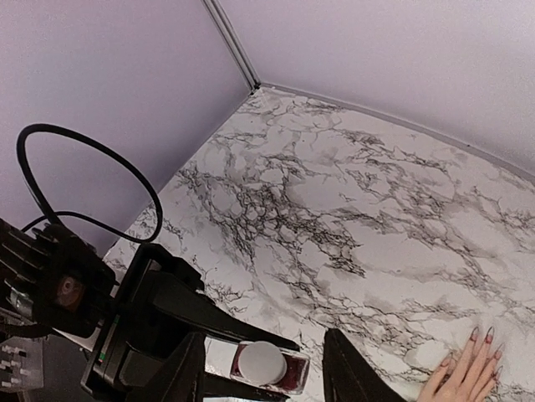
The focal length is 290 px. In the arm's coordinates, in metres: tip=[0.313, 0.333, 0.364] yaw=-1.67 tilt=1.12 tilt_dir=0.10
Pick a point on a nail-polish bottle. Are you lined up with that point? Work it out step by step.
Nail-polish bottle: at (264, 366)
Spot straight below the gripper: (263, 345)
Offset right in the picture ≈ 0.002 m
Offset up in the picture ≈ -0.008 m
Picture right, in the arm's axes = (cos(yaw), sin(yaw)) = (cos(-1.67), sin(-1.67)) = (-0.099, -0.995)
Picture up, in the arm's axes = (-sin(yaw), cos(yaw)) = (0.995, -0.099)
Move = offset right * picture right + offset up * picture up = 0.002 * (-0.099, -0.995) + (-0.008) * (0.995, -0.099) = (-0.008, -0.001) m
Target = tip + move = (0.313, 0.333) + (-0.008, -0.001) = (0.305, 0.332) m
Length of the move = sqrt((-0.008)^2 + (-0.001)^2) = 0.008 m
Lined up (within 0.02 m)? 0.008 < 0.02, so yes
